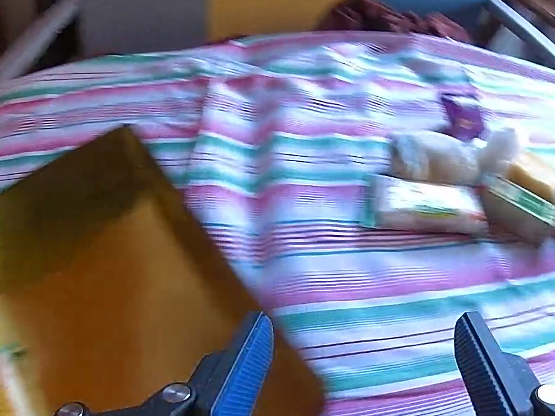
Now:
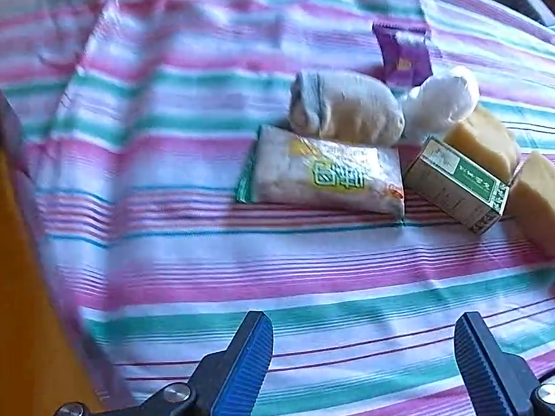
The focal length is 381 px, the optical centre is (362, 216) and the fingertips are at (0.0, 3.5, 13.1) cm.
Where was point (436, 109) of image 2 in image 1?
[496, 154]
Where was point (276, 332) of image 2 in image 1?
[403, 320]
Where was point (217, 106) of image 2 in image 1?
[329, 162]
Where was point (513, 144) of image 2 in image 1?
out of view
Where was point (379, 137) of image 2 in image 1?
[460, 179]
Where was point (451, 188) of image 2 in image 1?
[515, 211]
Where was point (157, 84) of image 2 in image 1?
[276, 145]
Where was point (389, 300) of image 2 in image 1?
[482, 295]
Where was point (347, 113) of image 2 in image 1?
[436, 162]
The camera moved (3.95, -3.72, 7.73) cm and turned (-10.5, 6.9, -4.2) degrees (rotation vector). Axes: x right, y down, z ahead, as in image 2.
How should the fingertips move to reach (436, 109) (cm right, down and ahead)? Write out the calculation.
In image 1: (496, 154)
Lens distortion: too large to triangulate
Estimated depth: about 26.0 cm
Right of the camera: about 5.3 cm
Down from the camera: about -7.6 cm
Offset = (right, down, depth) - fingertips = (5.3, -7.6, 26.0) - (0.0, 3.5, 13.1) = (5.3, -11.1, 12.9) cm
Between the fingers? no
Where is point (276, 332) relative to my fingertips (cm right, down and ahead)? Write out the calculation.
In image 1: (403, 320)
Lens distortion: small
Without the rotation = (403, 320) rotated by (10.5, -6.9, 4.2) degrees = (351, 248)
Shift in y = 248 - 332 = -84 px
Pixels from centre = 248 - 216 = 32 px
Depth = (focal length * move down - pixels from centre * move ahead) / shift = (381 * (-3.72) - 32 * 7.73) / (-84) = (-1417.32 - 247.36) / (-84) = -1664.68 / (-84) = 19.8 cm
Right of the camera: about -4.7 cm
Down from the camera: about 6.4 cm
Offset = (right, down, depth) - fingertips = (-4.7, 6.4, 19.8) - (0.0, 3.5, 13.1) = (-4.7, 2.9, 6.7) cm
Between the fingers? no
